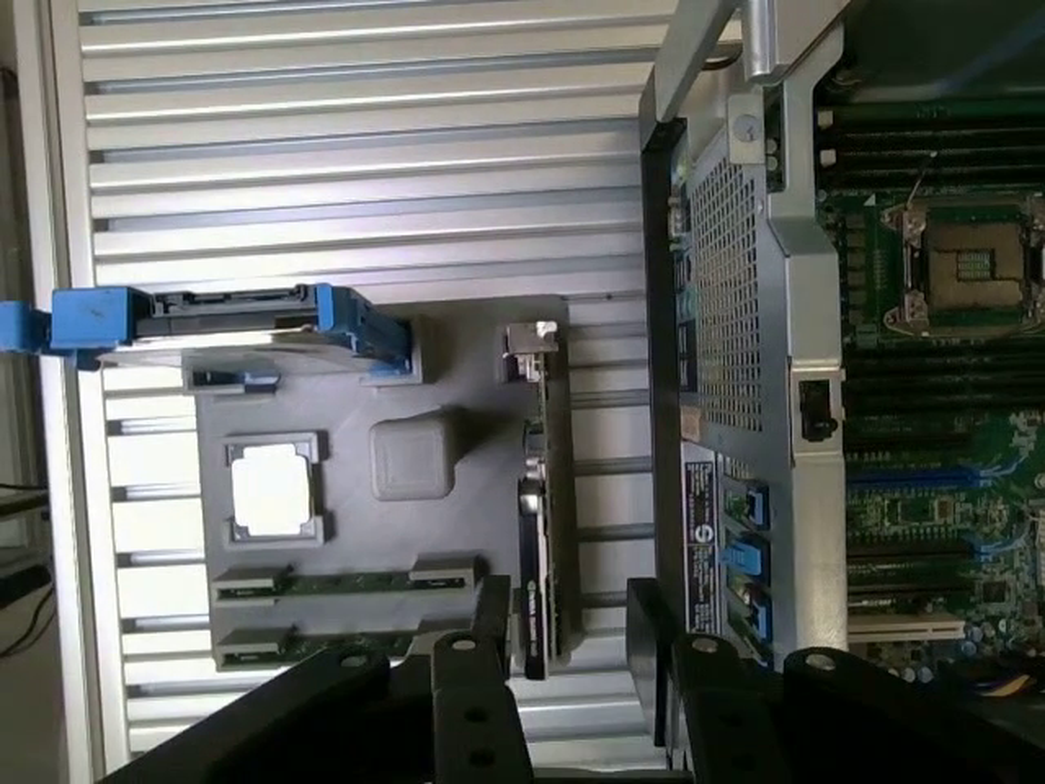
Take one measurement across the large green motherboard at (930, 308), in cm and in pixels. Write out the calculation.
Actual size ≈ 31.5 cm
Opposite edges: (930, 105), (930, 678)
Size in pixels = 678 − 105 = 573 px
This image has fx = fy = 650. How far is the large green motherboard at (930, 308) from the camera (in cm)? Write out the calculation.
Distance from the camera = focal length × actual size / size in pixels = 650 × 31.5 / 573 = 35.7 cm
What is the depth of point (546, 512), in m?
0.296
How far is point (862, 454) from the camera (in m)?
0.352
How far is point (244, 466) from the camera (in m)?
0.357
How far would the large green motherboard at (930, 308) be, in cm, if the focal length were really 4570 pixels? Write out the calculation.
Distance from the camera = focal length × actual size / size in pixels = 4570 × 31.5 / 573 = 251.2 cm
